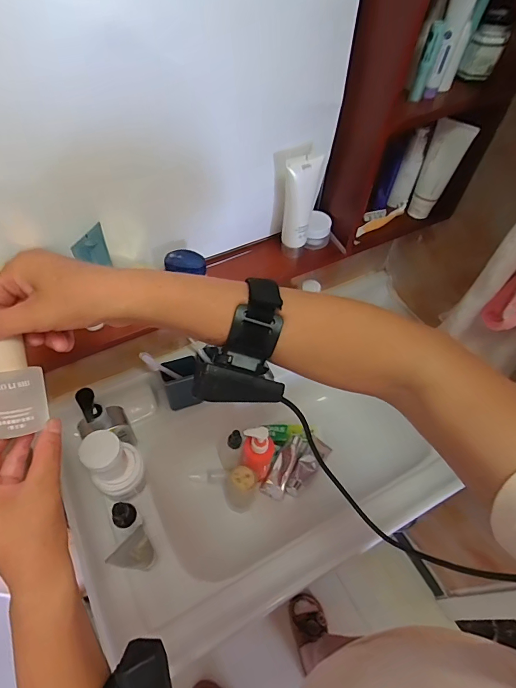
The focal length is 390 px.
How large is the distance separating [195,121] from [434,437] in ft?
1.462

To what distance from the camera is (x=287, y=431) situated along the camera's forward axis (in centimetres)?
89.3

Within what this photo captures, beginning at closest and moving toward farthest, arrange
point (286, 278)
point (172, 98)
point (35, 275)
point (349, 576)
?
1. point (35, 275)
2. point (172, 98)
3. point (286, 278)
4. point (349, 576)

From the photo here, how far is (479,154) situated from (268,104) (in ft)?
1.380

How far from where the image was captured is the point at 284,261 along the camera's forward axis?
65.4 centimetres

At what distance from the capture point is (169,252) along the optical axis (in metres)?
0.552

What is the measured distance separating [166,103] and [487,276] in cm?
48.0

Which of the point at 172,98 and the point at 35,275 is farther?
the point at 172,98

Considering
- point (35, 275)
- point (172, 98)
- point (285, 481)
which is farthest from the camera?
point (285, 481)

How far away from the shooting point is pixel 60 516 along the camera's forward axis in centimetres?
27.4

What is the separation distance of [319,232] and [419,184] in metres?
0.222

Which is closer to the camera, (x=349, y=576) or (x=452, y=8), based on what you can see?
(x=452, y=8)

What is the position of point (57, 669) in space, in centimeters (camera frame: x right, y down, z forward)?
(-13.0, 21.1, 24.4)

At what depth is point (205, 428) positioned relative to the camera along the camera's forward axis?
864mm

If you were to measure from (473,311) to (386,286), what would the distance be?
0.381 metres

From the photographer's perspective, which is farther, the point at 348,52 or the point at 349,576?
the point at 349,576

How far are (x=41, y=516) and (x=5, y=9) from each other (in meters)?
0.411

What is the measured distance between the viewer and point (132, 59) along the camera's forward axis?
16.30 inches

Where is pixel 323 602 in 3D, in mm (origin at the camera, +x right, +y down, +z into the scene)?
(216, 859, 1298)

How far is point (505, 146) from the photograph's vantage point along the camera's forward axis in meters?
0.637

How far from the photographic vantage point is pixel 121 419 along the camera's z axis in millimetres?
676

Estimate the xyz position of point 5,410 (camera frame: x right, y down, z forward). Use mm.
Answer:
(-186, 49, 281)

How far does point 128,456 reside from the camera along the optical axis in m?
0.651
